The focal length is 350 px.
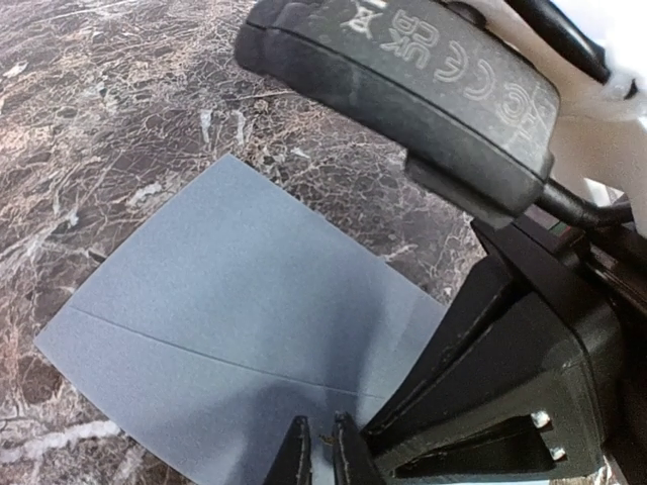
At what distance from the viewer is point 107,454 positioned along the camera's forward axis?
0.08 metres

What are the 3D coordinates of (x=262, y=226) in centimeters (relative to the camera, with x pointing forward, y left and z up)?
(12.5, 1.9, 0.6)

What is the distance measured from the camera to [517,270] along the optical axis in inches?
2.95

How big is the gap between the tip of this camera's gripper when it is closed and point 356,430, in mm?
17

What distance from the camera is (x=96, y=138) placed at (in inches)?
5.09

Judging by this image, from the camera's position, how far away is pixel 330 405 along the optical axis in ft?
0.33

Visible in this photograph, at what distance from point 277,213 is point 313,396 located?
6.7 cm

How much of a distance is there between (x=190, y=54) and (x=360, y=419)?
20.5 cm

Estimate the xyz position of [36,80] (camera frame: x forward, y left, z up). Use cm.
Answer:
(13.2, 15.1, 8.9)

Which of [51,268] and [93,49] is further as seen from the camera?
[93,49]

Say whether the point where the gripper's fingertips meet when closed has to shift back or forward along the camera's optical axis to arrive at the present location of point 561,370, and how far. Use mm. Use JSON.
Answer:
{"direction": "back", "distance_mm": 43}

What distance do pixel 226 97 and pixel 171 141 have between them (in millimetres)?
43

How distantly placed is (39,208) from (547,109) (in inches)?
6.17

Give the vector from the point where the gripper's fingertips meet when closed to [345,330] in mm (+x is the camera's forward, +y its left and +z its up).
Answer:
(23, -8, 24)

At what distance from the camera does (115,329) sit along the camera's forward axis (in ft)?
0.30

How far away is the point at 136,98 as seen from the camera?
147mm

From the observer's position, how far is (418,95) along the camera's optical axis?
41mm

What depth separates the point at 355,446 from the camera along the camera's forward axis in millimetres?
72

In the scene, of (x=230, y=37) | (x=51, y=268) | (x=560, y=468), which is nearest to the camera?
(x=560, y=468)

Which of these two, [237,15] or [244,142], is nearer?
[244,142]

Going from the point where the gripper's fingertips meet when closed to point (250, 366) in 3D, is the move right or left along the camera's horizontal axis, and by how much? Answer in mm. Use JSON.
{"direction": "left", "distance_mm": 22}

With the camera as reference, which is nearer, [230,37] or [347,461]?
[347,461]

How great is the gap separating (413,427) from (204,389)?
59 mm

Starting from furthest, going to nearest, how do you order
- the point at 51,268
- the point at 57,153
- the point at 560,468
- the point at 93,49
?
the point at 93,49
the point at 57,153
the point at 51,268
the point at 560,468

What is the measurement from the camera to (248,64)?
47 mm

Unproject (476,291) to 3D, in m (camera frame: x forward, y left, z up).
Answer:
(0.085, -0.043, -0.013)

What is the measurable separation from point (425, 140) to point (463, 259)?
0.456ft
